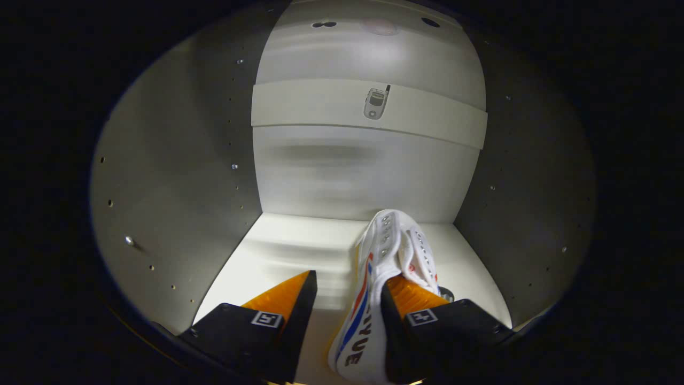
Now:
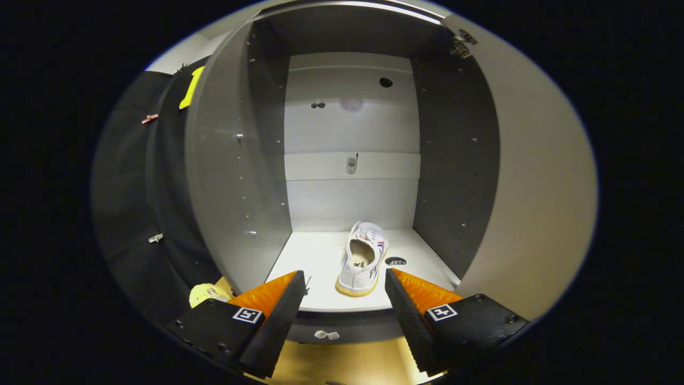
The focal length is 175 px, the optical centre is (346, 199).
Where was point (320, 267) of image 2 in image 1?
hidden
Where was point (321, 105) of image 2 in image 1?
[330, 24]
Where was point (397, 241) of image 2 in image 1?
[441, 252]
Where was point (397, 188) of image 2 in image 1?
[447, 157]
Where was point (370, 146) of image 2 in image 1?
[409, 81]
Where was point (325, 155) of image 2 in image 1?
[327, 84]
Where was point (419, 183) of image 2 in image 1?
[479, 155]
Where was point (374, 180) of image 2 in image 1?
[413, 136]
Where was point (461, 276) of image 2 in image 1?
[518, 320]
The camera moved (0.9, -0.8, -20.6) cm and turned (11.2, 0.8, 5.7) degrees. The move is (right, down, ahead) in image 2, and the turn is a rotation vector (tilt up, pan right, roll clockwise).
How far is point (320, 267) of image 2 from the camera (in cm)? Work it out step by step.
Match in image 1: hidden, so can't triangulate
Depth ≈ 31.3 cm
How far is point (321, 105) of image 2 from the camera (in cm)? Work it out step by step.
Match in image 1: (330, 24)
Lens distortion: too large to triangulate
Depth ≈ 38.7 cm
